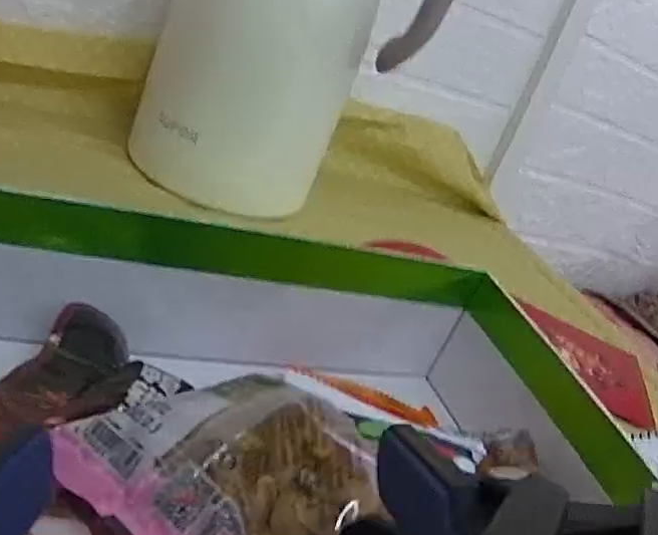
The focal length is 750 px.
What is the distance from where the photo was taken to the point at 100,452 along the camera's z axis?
181 millimetres

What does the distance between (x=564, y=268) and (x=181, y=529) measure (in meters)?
0.794

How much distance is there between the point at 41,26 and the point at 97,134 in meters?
0.087

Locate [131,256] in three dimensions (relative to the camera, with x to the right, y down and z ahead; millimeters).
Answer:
(-76, -4, 284)

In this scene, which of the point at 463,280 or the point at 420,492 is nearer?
the point at 420,492

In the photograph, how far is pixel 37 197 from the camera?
0.256 meters

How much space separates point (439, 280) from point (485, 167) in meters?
0.410

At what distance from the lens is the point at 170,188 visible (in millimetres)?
474

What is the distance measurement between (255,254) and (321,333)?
57 mm

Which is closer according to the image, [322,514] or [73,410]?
[322,514]

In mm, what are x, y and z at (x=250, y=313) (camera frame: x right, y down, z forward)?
(-34, 20, 320)

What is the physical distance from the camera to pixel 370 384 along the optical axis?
0.364 m

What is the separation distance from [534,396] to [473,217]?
0.361 meters

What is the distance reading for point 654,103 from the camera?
2.604ft

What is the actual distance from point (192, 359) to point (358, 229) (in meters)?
0.240

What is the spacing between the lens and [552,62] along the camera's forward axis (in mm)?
685

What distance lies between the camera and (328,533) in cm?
19.1

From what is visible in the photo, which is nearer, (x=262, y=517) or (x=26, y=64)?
(x=262, y=517)

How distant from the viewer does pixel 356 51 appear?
46.2 cm

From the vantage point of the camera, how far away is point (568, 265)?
0.886m

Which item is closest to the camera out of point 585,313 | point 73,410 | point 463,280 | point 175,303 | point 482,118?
point 73,410

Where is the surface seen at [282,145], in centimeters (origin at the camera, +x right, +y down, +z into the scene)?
(-2.9, -7.8, 47.1)

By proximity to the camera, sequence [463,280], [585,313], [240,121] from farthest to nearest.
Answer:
1. [585,313]
2. [240,121]
3. [463,280]
